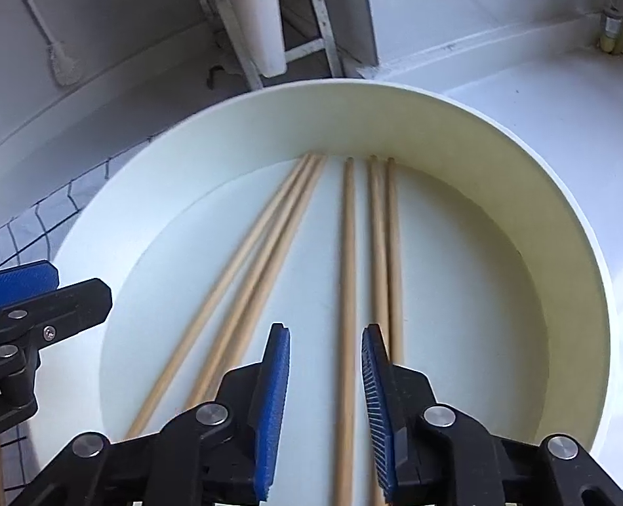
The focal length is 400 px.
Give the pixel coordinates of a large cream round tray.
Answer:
(552, 166)

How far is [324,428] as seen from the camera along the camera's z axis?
18.1 cm

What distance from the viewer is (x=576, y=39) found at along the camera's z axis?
31.6 centimetres

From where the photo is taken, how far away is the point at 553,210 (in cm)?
16.5

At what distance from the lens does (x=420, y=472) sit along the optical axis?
66 millimetres

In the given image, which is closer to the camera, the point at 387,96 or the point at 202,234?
the point at 387,96

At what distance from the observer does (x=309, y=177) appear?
0.863ft

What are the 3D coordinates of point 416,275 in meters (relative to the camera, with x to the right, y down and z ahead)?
(0.057, 0.012, 0.214)

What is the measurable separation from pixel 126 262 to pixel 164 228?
0.121 ft

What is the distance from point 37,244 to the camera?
336 mm

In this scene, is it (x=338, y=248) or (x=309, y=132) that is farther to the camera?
(x=309, y=132)

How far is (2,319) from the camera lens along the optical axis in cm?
9.8

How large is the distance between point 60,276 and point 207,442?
0.619 ft

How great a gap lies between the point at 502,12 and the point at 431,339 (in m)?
0.298

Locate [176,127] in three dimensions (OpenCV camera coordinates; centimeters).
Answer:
(-8.7, -8.0, 23.9)

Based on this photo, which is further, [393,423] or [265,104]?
[265,104]

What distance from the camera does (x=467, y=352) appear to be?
185mm

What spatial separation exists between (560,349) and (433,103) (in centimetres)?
14.6
